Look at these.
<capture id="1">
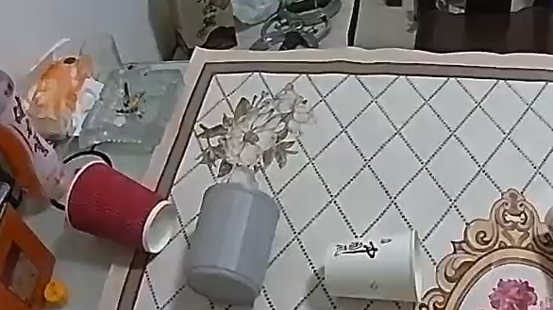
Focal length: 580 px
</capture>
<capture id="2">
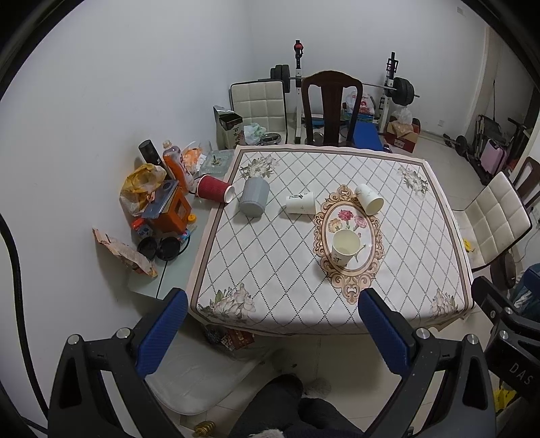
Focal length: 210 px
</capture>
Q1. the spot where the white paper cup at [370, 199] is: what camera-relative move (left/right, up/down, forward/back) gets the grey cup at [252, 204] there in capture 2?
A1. 35.6 centimetres right, 1.7 centimetres up, 2.8 centimetres back.

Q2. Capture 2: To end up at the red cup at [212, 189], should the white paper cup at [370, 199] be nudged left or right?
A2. Left.

